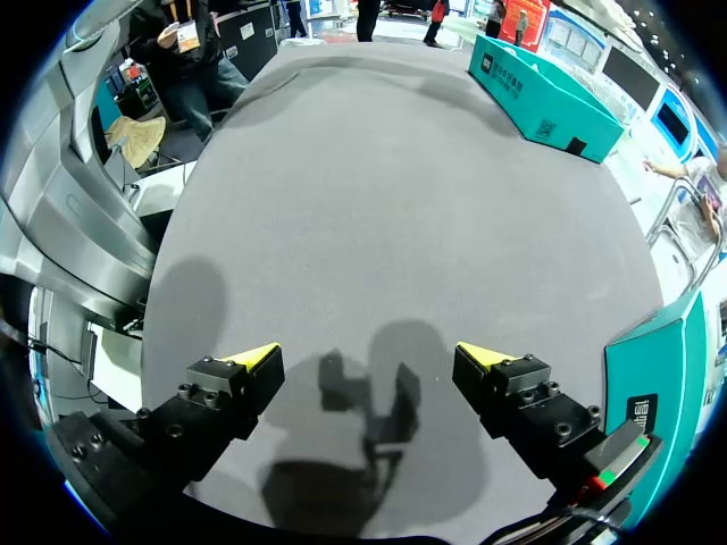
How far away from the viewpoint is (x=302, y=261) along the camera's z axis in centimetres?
24.5

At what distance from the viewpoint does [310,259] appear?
0.246 metres

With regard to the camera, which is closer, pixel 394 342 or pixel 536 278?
pixel 394 342

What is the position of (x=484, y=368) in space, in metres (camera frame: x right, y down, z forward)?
(0.043, 0.039, 0.075)

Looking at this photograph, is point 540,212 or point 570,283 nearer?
point 570,283

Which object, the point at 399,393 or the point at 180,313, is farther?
the point at 180,313

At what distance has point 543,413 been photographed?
44 mm

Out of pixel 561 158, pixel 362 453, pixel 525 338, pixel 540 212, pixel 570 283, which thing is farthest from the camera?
pixel 561 158

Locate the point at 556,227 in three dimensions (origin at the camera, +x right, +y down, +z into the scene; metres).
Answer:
(0.273, -0.049, 0.271)

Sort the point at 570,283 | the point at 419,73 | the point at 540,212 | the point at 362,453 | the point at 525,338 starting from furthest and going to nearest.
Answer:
the point at 419,73
the point at 540,212
the point at 570,283
the point at 525,338
the point at 362,453

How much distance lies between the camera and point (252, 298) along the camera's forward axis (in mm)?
227

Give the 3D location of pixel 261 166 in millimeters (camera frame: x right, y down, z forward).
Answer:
(-155, -138, 307)

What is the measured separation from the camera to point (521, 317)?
8.65 inches

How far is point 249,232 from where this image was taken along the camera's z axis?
0.853 ft

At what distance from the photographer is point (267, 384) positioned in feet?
0.285

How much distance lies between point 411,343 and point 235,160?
35.9cm

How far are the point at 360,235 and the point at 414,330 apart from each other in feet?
0.375

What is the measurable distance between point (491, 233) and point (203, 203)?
388 millimetres

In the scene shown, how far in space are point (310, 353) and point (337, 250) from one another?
0.356 feet

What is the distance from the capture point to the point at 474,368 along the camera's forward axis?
8.1 cm

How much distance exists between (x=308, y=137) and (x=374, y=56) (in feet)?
1.559

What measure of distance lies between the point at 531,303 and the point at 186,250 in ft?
1.400

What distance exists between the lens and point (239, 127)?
357 millimetres
